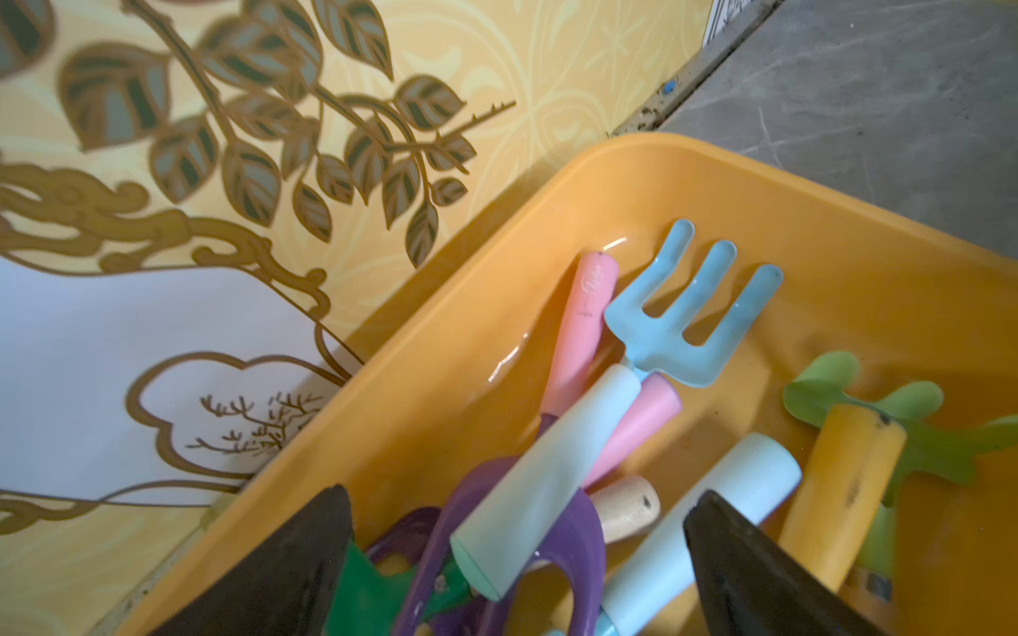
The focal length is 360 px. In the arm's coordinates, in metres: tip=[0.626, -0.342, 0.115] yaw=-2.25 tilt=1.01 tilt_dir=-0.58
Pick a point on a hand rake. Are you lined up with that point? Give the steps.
Hand rake: at (687, 314)
Going straight down, the gripper lands at: (531, 516)
Gap right in the image ≈ 0.089 m
Gap up in the image ≈ 0.096 m
Image right, in the arm's axes = (cos(yaw), sin(yaw)) = (cos(-2.25), sin(-2.25)) = (-0.628, -0.778)
Image up, in the arm's axes = (-sin(yaw), cos(yaw)) = (0.778, -0.628)
Move = gap right × image right + gap up × image up = 0.089 × (-0.628, -0.778) + 0.096 × (0.778, -0.628) = (0.019, -0.130) m
Target = tip + move = (0.626, -0.342) + (0.019, -0.130) = (0.645, -0.472) m
Length of the move = √(0.019² + (-0.130)²) = 0.131 m
Lined up (within 0.02 m)? 0.131 ≥ 0.02, so no
